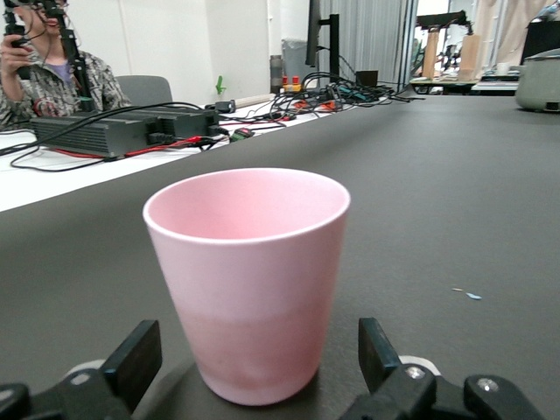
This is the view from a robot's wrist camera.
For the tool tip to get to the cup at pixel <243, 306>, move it 0.1 inches to the left, 1.5 inches up and 2.1 inches back.
